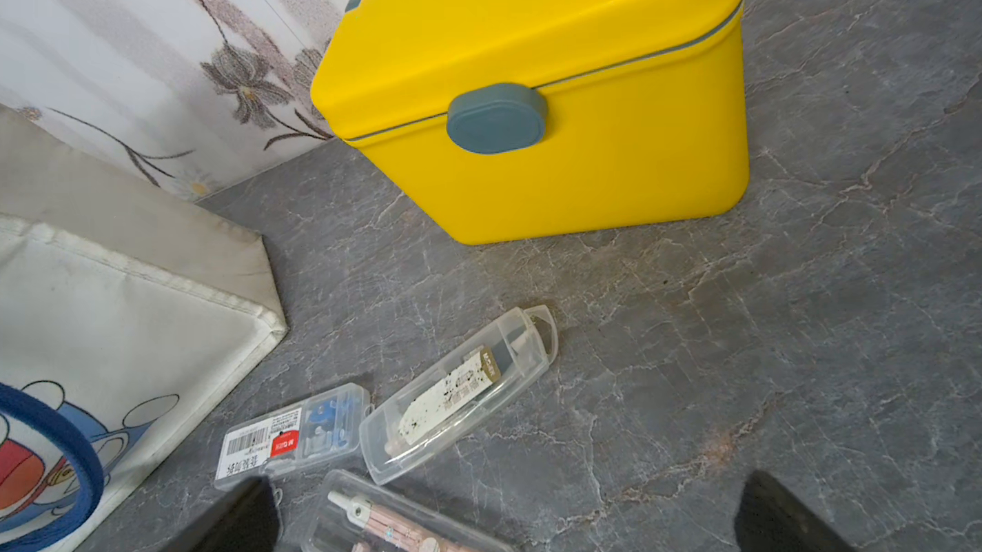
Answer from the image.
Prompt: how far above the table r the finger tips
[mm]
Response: 156

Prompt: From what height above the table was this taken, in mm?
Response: 251

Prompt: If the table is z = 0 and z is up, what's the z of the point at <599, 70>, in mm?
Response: 126

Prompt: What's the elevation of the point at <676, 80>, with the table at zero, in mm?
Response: 109

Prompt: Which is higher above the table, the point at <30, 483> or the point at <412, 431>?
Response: point at <30, 483>

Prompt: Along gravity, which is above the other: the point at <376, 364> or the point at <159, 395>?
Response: point at <159, 395>

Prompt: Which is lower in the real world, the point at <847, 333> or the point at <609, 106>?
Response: point at <847, 333>

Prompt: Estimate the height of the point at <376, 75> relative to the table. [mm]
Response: 151

